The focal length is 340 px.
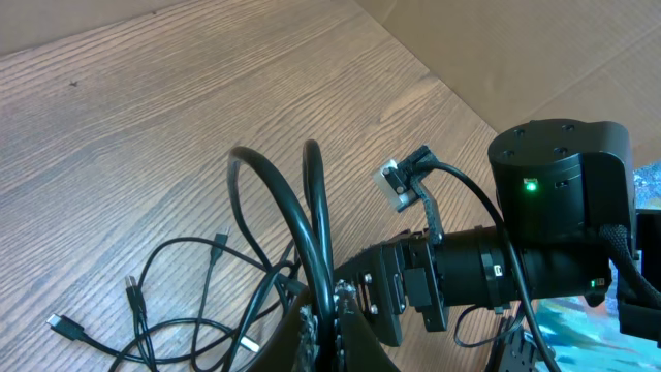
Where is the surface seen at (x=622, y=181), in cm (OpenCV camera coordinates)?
(15.4, -0.3, 17.6)

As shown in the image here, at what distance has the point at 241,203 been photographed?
443 millimetres

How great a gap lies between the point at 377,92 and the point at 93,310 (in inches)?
22.02

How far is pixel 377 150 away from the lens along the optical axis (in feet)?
1.937

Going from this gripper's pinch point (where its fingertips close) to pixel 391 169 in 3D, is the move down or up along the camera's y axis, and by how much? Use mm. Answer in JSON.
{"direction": "up", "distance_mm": 47}

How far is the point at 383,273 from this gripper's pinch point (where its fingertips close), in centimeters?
13.1

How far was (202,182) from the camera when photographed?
0.434 meters

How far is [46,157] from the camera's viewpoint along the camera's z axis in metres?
0.373

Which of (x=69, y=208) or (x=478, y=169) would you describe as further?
(x=478, y=169)

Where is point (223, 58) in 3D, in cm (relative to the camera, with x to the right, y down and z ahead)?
(-17.5, -20.8, 54.2)

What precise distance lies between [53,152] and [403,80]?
0.610 metres

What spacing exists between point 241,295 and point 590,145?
0.357 m

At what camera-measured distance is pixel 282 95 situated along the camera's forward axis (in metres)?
0.556

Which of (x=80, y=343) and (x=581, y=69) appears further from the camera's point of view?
(x=581, y=69)

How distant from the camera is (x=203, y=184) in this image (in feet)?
1.422

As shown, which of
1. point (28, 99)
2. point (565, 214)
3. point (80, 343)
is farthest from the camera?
point (28, 99)

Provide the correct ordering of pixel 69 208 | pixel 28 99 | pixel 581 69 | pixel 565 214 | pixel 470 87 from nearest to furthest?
pixel 565 214
pixel 69 208
pixel 28 99
pixel 581 69
pixel 470 87

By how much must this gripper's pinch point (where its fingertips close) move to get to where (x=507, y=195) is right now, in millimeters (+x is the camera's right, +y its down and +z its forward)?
(111, -28, 114)

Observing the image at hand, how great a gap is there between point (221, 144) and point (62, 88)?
20.0cm

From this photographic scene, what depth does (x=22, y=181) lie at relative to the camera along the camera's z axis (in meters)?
0.353

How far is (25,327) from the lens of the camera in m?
0.304

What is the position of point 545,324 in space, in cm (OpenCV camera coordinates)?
(62.1, 40.1, 96.4)

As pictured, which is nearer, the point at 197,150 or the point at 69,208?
the point at 69,208

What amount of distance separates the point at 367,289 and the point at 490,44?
64.0 cm

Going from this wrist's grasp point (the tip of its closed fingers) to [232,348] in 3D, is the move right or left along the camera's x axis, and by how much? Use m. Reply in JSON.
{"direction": "left", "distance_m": 0.103}

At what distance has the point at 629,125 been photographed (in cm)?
61.6

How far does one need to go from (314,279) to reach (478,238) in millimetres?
197
